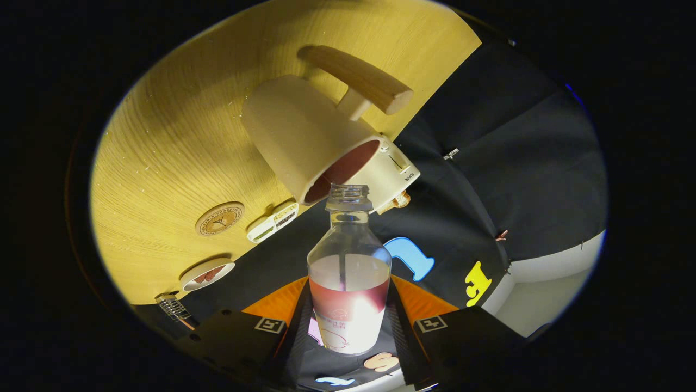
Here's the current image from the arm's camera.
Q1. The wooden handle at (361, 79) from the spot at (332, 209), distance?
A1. around 0.082 meters

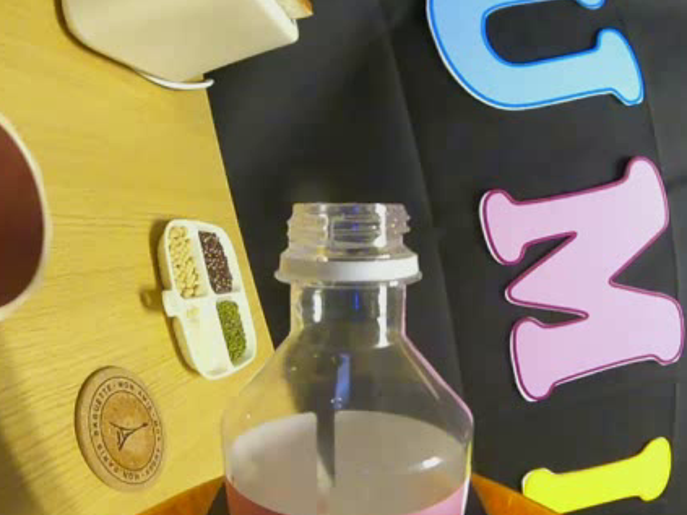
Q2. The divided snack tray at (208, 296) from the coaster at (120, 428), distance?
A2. around 0.170 meters

